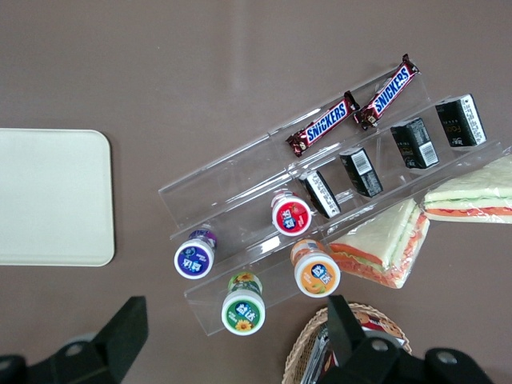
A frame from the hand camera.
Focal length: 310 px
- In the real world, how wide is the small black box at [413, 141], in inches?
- 1.9 inches
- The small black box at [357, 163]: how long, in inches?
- 3.0 inches
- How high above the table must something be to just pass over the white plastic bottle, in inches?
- 9.1 inches
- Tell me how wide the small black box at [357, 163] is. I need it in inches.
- 1.5 inches
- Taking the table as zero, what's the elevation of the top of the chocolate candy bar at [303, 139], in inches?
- 1.8 inches
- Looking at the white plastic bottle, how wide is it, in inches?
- 2.0 inches
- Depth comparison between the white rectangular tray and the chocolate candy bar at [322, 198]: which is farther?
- the white rectangular tray
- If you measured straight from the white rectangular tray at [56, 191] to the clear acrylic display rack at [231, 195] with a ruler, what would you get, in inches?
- 13.4 inches
